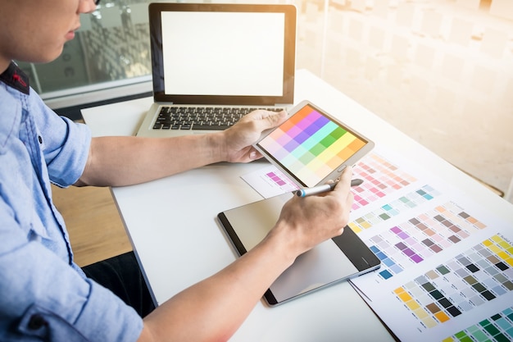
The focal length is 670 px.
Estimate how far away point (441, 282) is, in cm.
101.1
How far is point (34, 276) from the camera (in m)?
0.844
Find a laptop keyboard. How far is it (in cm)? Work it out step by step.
Location: (202, 117)
Endpoints: (155, 122), (281, 109)
Size in pixels = √((281 − 155)² + (122 − 109)²) = 127 px
Actual size ≈ 26.3 cm
Depth = focal length × actual size / size in pixels = 670 × 26.3 / 127 = 138.7 cm
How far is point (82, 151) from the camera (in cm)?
120.0
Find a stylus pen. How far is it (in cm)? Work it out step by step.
Location: (323, 188)
Endpoints: (294, 193), (362, 180)
Size in pixels = √((362 − 294)² + (193 − 180)²) = 69 px
Actual size ≈ 11.1 cm
Depth = focal length × actual size / size in pixels = 670 × 11.1 / 69 = 107.8 cm
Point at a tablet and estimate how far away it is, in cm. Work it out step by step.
Location: (307, 263)
Endpoints: (217, 216), (376, 268)
Size in pixels = √((376 − 217)² + (268 − 216)²) = 167 px
Actual size ≈ 26.3 cm
Depth = focal length × actual size / size in pixels = 670 × 26.3 / 167 = 105.5 cm
